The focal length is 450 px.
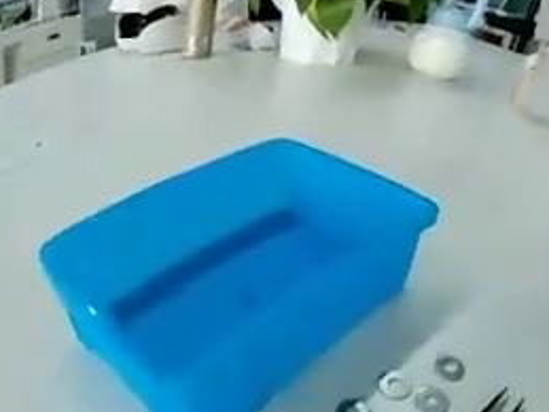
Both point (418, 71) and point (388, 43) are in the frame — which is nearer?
point (418, 71)

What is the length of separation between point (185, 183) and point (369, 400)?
0.504ft

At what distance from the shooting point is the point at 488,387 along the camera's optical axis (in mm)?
186

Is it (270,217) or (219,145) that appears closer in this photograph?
(270,217)

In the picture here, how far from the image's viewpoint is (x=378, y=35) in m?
1.184

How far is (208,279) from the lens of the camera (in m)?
0.255

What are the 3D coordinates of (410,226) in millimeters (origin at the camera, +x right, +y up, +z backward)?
(66, -9, -213)

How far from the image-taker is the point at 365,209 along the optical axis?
0.850ft

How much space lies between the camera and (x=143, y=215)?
0.777 feet

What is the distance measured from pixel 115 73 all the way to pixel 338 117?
0.466 m

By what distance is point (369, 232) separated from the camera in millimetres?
259

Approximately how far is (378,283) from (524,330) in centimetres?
9.6

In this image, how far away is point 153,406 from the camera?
0.159 metres

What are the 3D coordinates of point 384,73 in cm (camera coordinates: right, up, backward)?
(16.8, 23.6, -74.3)

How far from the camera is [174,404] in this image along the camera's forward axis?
139mm

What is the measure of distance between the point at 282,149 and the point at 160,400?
18.5cm

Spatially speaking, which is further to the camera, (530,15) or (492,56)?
(530,15)

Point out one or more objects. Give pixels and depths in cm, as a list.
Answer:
- container [234, 272]: 26.0 cm
